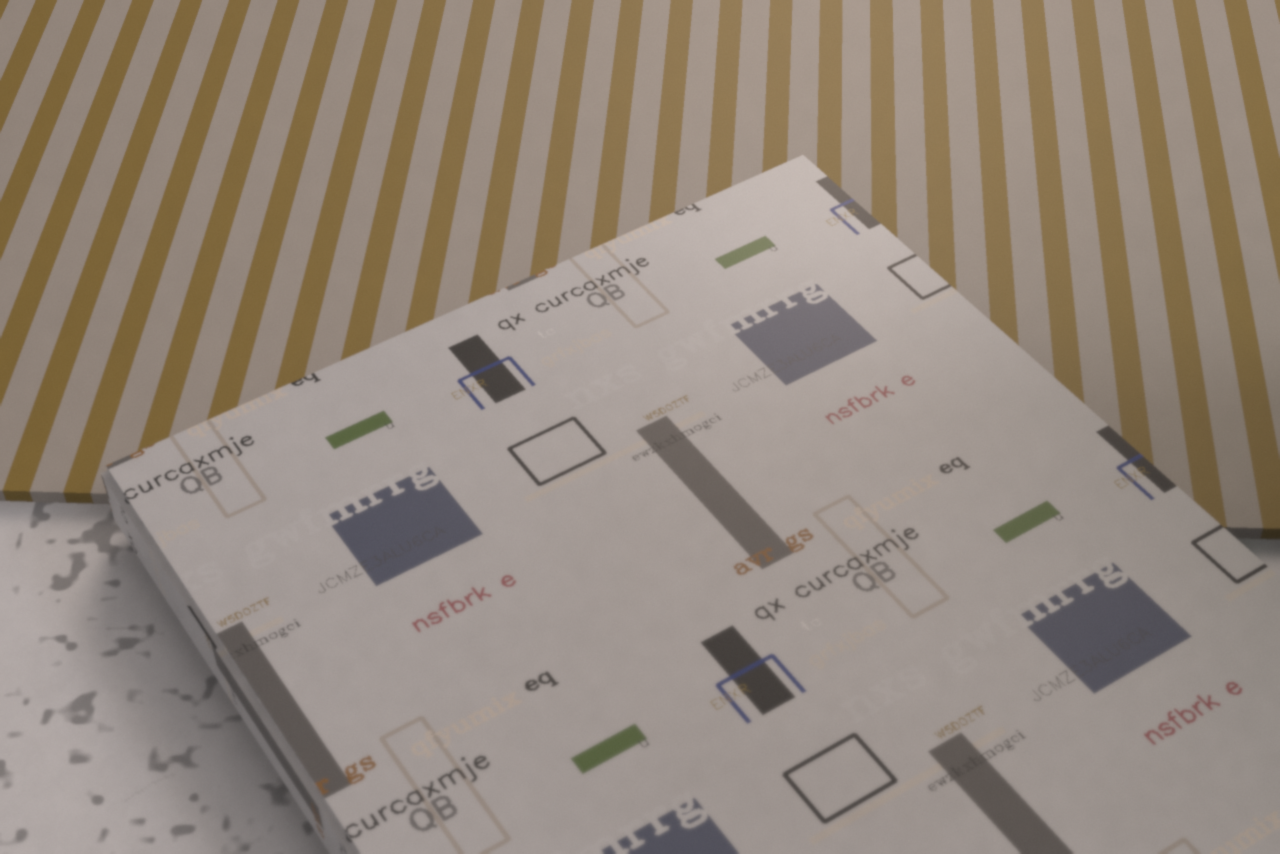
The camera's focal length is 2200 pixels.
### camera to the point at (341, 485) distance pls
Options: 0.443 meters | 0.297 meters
0.297 meters

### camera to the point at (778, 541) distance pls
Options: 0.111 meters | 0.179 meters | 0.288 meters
0.288 meters

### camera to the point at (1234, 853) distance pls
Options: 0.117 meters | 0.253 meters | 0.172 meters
0.253 meters

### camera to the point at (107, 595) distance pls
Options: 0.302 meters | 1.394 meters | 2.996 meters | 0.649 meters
0.302 meters

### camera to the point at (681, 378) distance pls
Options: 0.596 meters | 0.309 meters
0.309 meters

